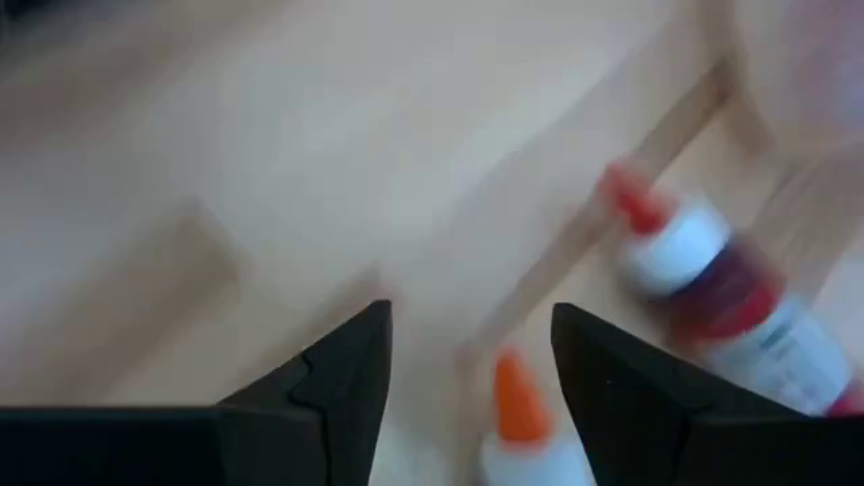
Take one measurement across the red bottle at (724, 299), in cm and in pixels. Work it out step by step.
Physical size ≈ 3.6 cm
Opposite edges: (680, 343), (763, 262)
Size in pixels = √((763 - 680)² + (343 - 262)²) = 116 px
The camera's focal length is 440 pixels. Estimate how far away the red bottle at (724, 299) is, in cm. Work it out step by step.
Depth = focal length × physical size / size in pixels = 440 × 3.6 / 116 = 13.7 cm
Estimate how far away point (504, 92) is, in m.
0.152
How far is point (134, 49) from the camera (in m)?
0.114
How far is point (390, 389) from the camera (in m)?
0.124
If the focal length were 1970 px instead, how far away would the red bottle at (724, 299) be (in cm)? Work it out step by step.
Depth = focal length × physical size / size in pixels = 1970 × 3.6 / 116 = 61.1 cm
